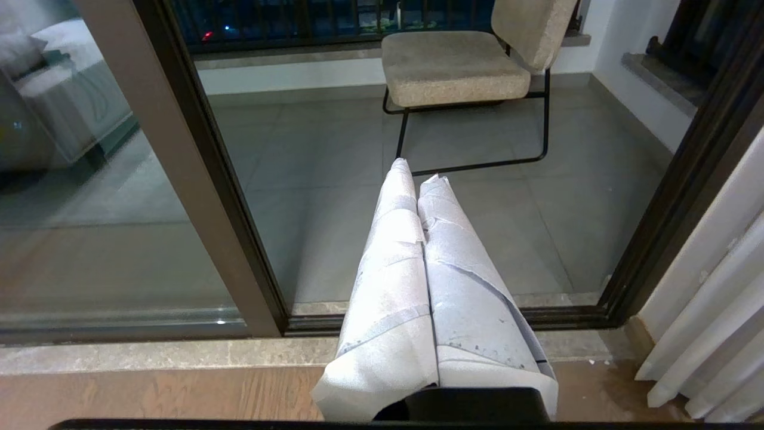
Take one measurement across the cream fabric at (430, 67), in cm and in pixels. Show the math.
Physical size ≈ 52.4 cm
Endpoints: (384, 71), (514, 61)
Size in pixels = sqrt((514 - 384)^2 + (71 - 61)^2) = 130 px
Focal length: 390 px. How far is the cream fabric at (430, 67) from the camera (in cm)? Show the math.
Depth = focal length * physical size / size in pixels = 390 * 52.4 / 130 = 157.2 cm
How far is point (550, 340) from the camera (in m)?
1.074
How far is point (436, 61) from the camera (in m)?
1.579
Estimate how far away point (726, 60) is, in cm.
63.8
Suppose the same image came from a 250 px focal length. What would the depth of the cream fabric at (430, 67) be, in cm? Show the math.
Depth = focal length * physical size / size in pixels = 250 * 52.4 / 130 = 100.8 cm
